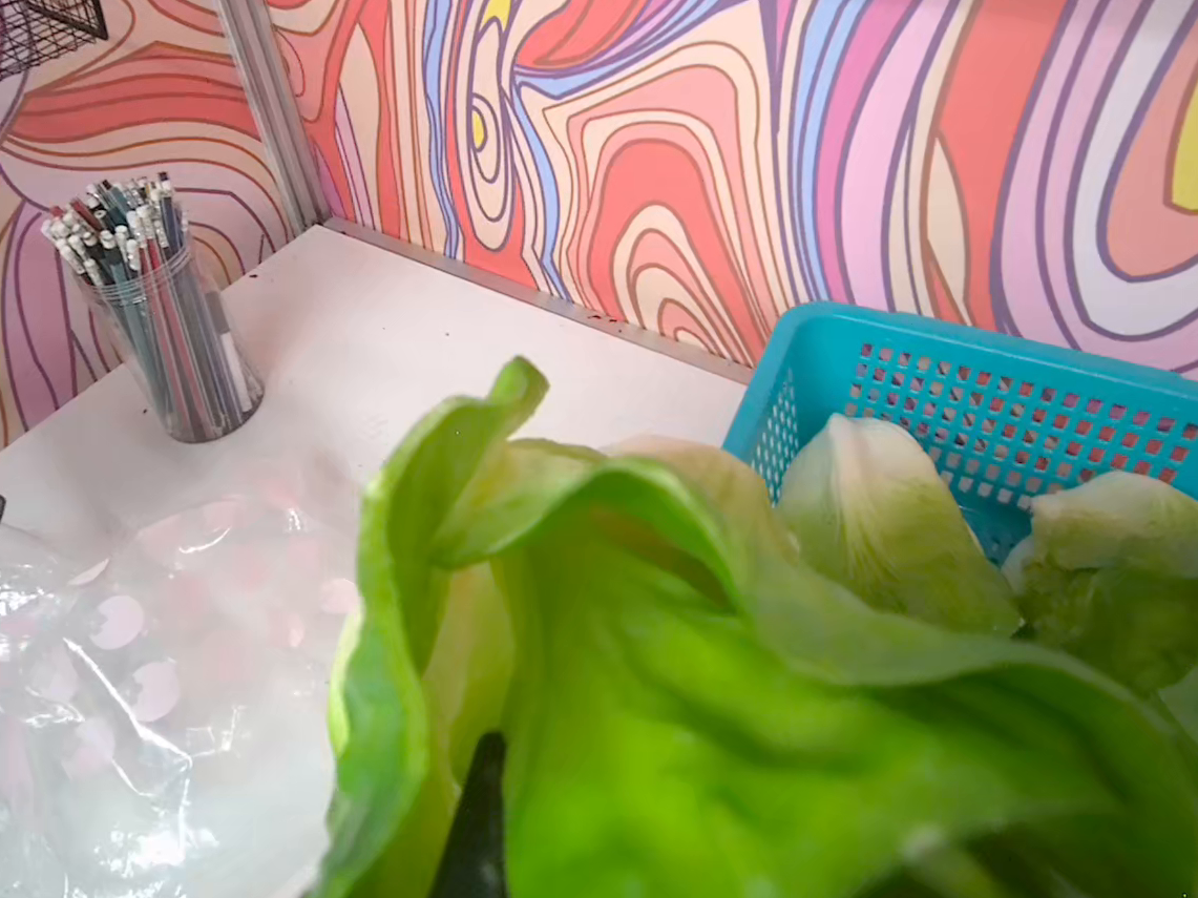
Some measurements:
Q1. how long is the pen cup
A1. It's about 0.14 m long.

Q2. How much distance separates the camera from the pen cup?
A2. Approximately 0.51 m.

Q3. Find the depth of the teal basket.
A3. 0.41 m.

